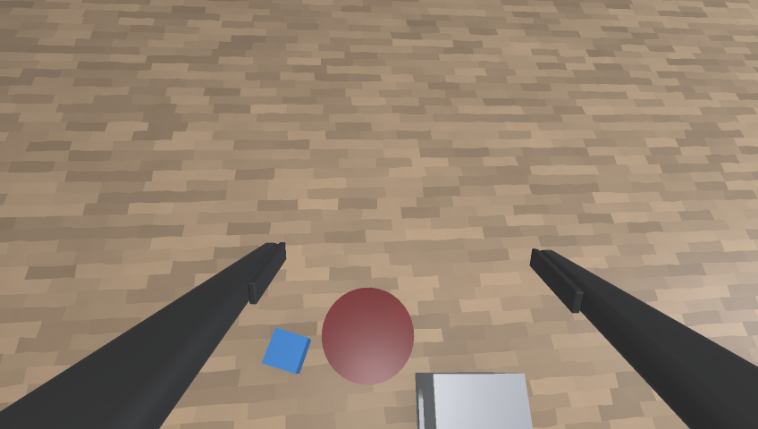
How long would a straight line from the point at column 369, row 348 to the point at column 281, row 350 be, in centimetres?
Around 8.4 centimeters
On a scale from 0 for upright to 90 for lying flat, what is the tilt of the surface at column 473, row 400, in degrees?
Around 90 deg
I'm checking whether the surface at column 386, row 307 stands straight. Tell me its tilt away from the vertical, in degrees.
Around 90 deg
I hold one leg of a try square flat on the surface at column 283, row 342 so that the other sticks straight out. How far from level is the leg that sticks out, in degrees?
Around 90 deg
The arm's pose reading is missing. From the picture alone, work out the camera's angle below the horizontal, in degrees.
Around 66 deg
